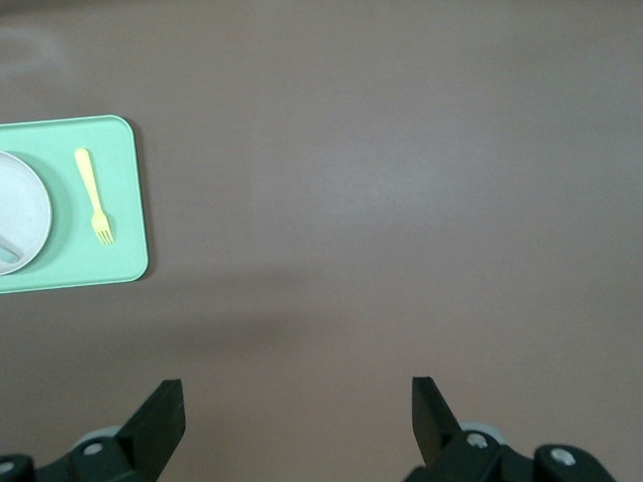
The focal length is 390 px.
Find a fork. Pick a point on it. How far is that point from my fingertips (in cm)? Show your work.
Where the fingertips would meet: at (298, 384), depth ≈ 16.4 cm
Fork: at (98, 220), depth ≈ 61.7 cm
Ahead = object depth − fingertip depth = 61.7 − 16.4 = 45.3 cm
Right of the fingertips ≈ -34.9 cm
Down from the fingertips ≈ -9.5 cm
Straight-line distance = √(ahead² + right² + down²) = √(45.3² + (-34.9)² + (-9.5)²) = 58.0 cm
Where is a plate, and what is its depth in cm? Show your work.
Location: (25, 205)
Opposite edges: (26, 164), (26, 264)
Span in pixels = 264 − 164 = 100 px
Physical span ≈ 15.9 cm
Depth = focal length × physical span ÷ span in pixels = 390 × 15.9 ÷ 100 = 62.0 cm
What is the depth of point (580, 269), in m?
0.642
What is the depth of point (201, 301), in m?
0.635
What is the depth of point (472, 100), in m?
0.624
